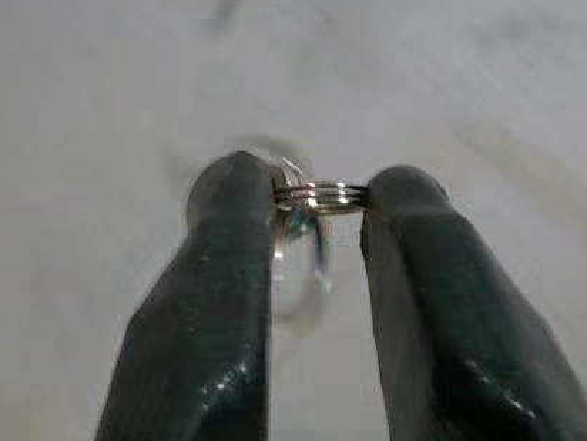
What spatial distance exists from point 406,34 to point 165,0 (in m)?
0.16

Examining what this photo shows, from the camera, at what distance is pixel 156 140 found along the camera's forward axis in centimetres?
41.1

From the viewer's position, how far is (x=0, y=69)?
40.2 centimetres

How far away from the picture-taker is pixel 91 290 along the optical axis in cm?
48.6

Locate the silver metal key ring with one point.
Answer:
(319, 197)

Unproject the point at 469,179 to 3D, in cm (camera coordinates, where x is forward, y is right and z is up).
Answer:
(39.3, 11.8, 2.9)

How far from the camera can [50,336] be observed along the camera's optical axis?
518 millimetres

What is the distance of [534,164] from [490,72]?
0.231ft

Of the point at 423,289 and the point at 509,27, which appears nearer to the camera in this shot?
the point at 423,289

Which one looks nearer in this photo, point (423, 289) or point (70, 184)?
point (423, 289)

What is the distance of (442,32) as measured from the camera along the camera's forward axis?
0.35m

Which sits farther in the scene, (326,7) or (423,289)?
(326,7)

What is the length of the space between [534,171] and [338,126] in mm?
133

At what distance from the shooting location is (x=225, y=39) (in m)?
0.37

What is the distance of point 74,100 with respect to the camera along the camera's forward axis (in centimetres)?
40.5

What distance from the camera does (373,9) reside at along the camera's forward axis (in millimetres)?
349

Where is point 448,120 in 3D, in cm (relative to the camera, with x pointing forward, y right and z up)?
(37.7, 10.1, 6.6)

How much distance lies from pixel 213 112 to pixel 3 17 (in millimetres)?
161
